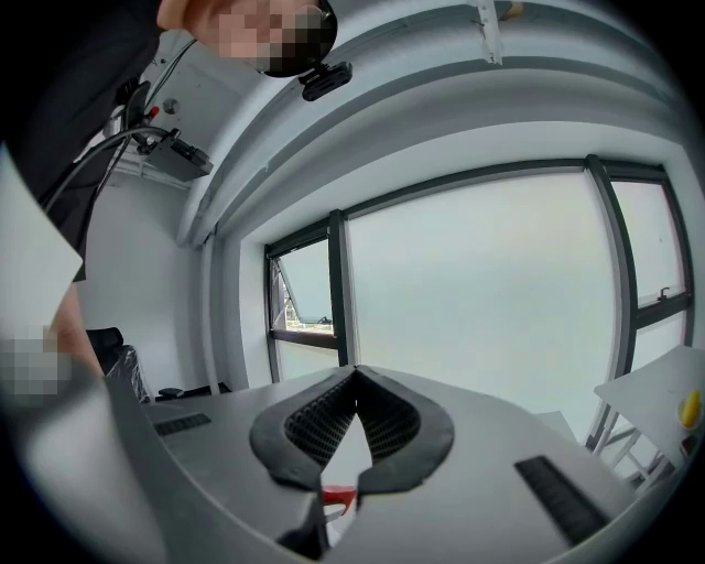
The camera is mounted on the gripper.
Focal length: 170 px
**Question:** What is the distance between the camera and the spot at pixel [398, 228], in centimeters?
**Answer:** 94.1 cm

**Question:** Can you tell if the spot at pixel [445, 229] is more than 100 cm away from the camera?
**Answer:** no

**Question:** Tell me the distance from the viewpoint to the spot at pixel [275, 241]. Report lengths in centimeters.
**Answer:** 149.6 cm

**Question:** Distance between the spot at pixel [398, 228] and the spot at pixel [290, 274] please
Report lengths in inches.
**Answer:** 44.2 in

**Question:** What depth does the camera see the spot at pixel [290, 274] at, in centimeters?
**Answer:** 158.0 cm

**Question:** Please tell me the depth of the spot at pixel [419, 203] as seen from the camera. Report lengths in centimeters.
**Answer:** 87.7 cm

